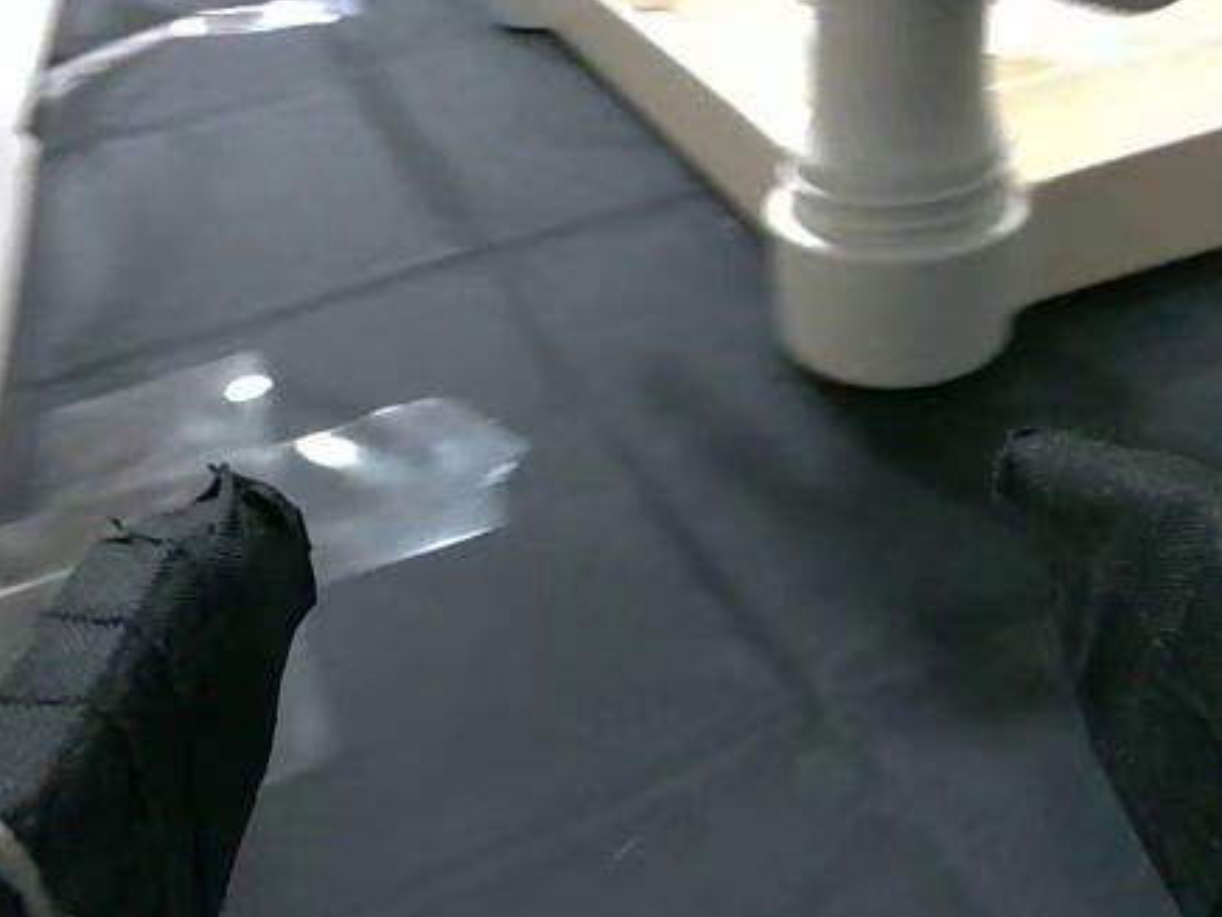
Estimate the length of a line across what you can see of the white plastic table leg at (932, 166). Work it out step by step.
True size ≈ 4.5 cm
Endpoints: (802, 153), (1009, 174)
Apparent size = √((1009 - 802)² + (174 - 153)²) = 208 px
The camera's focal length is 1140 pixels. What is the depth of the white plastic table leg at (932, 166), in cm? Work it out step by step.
Distance from the camera = focal length · true size / apparent size = 1140 · 4.5 / 208 = 24.7 cm
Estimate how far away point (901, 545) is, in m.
0.230
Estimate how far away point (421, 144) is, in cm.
43.6
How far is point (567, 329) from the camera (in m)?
0.315
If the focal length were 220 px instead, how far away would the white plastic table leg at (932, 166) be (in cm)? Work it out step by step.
Distance from the camera = focal length · true size / apparent size = 220 · 4.5 / 208 = 4.8 cm
